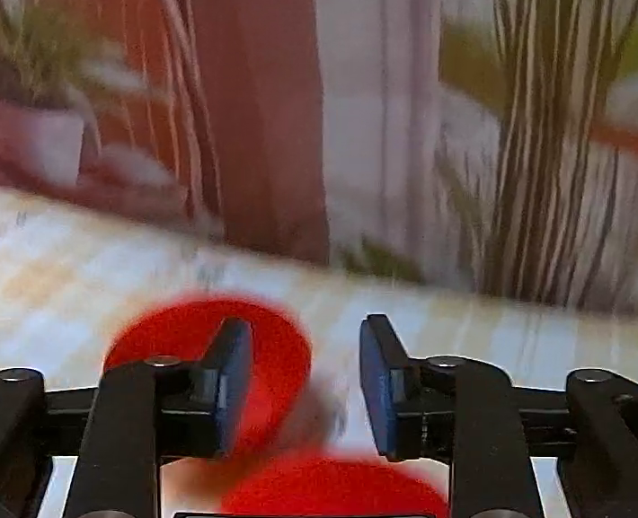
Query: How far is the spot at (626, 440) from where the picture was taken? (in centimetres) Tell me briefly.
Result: I'd estimate 7 centimetres.
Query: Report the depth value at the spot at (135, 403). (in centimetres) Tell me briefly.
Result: About 8 centimetres.
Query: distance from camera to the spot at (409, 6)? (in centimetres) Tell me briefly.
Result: Around 44 centimetres.
